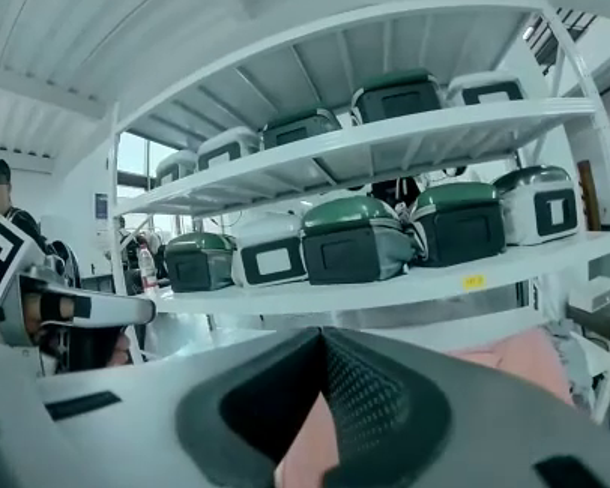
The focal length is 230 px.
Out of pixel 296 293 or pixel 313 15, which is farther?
pixel 313 15

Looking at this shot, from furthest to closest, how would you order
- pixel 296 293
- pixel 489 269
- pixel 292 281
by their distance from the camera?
pixel 292 281 > pixel 296 293 > pixel 489 269

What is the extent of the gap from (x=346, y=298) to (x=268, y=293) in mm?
256

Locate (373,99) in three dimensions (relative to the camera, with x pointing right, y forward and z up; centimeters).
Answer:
(20.7, 59.8, 44.5)

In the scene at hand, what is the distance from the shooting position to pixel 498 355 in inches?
16.06

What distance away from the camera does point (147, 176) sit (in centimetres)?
426.6

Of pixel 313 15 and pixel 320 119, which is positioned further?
pixel 313 15

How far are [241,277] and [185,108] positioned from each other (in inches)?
32.72

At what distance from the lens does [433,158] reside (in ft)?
2.824

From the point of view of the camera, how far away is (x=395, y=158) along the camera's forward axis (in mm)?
825

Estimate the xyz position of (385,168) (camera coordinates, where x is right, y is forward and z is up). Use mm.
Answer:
(374, 978, 349)

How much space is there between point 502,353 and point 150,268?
50.07 inches

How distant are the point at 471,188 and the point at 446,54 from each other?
2.121 ft

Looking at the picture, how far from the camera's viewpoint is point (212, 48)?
4.301ft

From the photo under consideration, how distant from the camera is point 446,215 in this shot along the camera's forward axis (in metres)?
0.574

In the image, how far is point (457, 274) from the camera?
0.491 meters

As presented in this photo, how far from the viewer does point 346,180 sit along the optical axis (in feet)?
3.577

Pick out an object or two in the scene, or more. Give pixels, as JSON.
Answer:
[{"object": "pink armchair", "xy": [543, 364]}]
